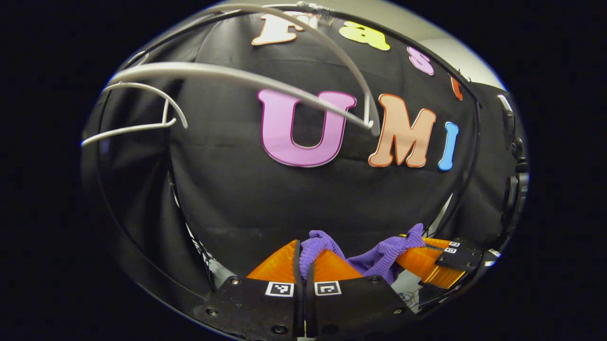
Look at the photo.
* **Euclidean distance the point at (222, 176) to the booth wall located at (308, 199):** 310 mm.
* **the booth wall located at (308, 199) camera depth:** 511 mm.
* **depth margin the point at (261, 253) over the point at (201, 138):** 89 mm.
